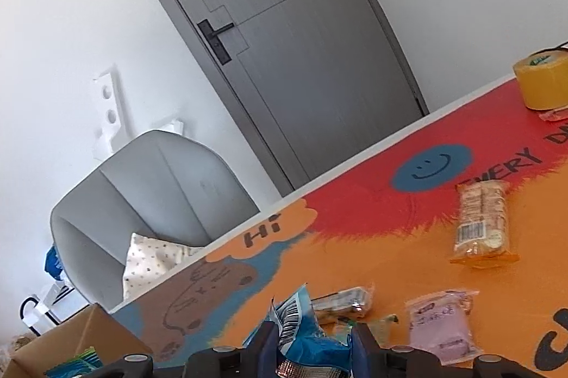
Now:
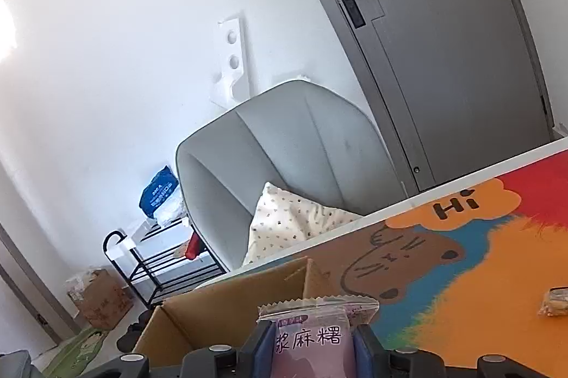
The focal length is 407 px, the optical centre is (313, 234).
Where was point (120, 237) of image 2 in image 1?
[35, 303]
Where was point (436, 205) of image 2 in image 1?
[246, 234]
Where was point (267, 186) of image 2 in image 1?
[133, 236]
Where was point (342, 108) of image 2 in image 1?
[194, 151]
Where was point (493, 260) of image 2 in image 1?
[279, 280]
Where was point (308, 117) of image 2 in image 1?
[164, 164]
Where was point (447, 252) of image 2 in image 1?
[244, 278]
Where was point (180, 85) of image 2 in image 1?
[66, 146]
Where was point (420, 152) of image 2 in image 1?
[302, 175]
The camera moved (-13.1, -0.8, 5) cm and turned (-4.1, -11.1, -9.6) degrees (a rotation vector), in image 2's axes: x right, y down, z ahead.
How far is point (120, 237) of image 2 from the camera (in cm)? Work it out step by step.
Match in image 1: (35, 303)
Lens distortion: too large to triangulate
Depth: about 225.3 cm
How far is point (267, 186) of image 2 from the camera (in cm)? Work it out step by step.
Match in image 1: (133, 236)
Lens distortion: too large to triangulate
Depth: about 88.7 cm
